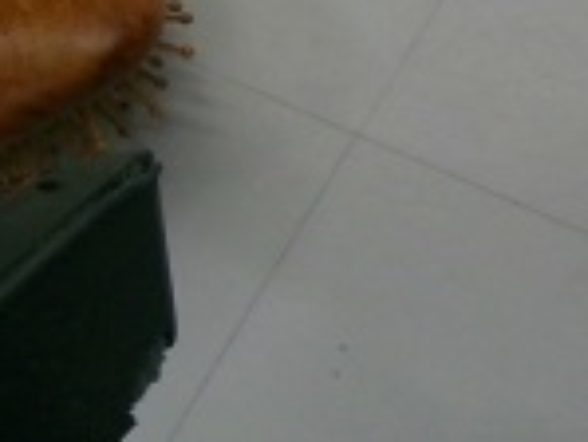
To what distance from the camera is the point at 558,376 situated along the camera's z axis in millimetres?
176

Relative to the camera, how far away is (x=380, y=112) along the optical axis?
0.693 feet

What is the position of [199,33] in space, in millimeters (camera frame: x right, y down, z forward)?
(-24, -50, 236)

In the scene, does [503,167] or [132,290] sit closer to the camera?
[132,290]

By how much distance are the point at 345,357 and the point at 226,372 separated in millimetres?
26

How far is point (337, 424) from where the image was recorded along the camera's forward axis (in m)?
0.188

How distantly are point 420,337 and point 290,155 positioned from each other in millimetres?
56

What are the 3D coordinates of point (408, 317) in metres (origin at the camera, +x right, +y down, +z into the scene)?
(0.025, 0.021, 0.191)

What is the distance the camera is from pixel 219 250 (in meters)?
0.211

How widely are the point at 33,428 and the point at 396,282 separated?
0.125m

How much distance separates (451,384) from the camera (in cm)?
18.3

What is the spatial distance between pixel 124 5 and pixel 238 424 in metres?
0.090

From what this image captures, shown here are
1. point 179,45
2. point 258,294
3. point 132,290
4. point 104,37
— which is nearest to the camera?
point 132,290

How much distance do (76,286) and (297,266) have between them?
124mm

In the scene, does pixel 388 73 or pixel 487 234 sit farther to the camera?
pixel 388 73

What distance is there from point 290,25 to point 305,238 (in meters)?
0.060

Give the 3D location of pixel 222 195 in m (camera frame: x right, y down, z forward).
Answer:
(-0.016, -0.007, 0.216)

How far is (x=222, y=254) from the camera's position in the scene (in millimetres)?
210

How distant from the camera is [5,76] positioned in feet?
0.585

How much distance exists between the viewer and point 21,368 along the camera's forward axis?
7.5 cm

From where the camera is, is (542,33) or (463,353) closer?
(463,353)

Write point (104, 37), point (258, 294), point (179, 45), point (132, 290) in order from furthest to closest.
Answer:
point (179, 45), point (258, 294), point (104, 37), point (132, 290)

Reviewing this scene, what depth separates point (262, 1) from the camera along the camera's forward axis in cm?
23.4
